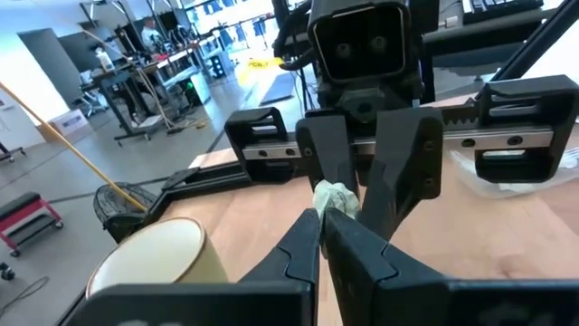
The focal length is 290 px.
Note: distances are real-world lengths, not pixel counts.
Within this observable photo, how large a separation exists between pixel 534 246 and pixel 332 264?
27.4cm

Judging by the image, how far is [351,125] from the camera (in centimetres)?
17.7

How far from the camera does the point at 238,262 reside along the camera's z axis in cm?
36.4

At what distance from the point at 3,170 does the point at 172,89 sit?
10.509ft

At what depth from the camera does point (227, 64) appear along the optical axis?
5.057 metres

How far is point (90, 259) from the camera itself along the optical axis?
2.001 metres

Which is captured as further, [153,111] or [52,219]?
[153,111]

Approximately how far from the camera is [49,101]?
475.3 centimetres

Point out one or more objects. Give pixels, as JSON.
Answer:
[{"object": "sachet", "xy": [324, 205]}]

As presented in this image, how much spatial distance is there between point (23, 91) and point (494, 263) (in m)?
6.138

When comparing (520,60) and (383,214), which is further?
(520,60)

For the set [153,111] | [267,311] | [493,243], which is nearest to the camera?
[267,311]

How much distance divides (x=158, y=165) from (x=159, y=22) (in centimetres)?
258.6

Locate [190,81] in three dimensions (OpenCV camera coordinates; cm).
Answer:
(-158.7, -131.5, 456.7)

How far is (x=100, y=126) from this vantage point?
5061 mm

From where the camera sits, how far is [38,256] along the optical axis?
2.227m

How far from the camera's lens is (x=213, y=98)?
15.818 feet

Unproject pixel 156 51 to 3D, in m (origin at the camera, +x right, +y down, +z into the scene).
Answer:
(-2.051, -1.745, 4.423)
